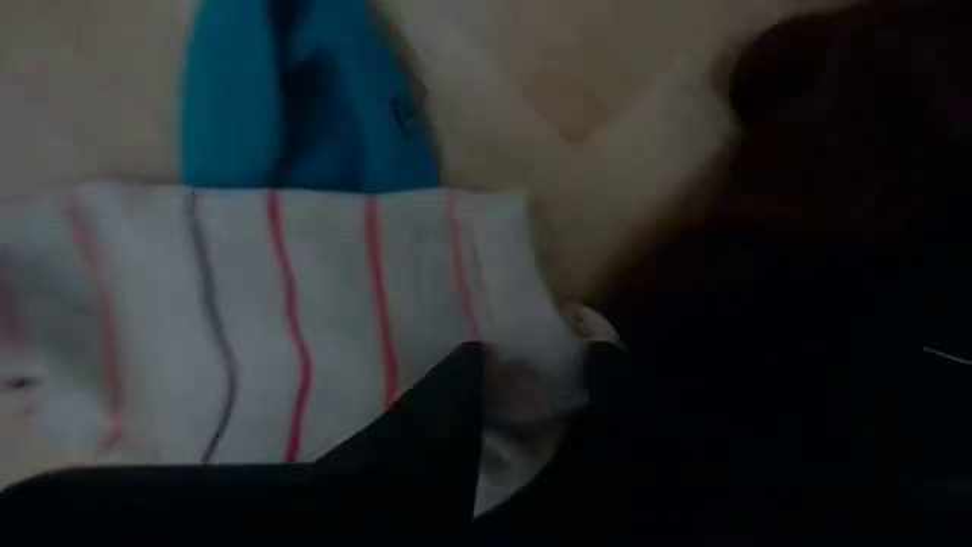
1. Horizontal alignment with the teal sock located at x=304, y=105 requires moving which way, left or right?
left
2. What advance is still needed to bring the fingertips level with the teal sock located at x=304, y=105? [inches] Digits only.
0.5
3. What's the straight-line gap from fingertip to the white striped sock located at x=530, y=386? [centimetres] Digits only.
0.7
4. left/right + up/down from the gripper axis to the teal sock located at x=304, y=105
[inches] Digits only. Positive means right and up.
[-2.0, 2.1]
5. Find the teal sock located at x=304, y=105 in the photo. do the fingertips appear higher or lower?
lower
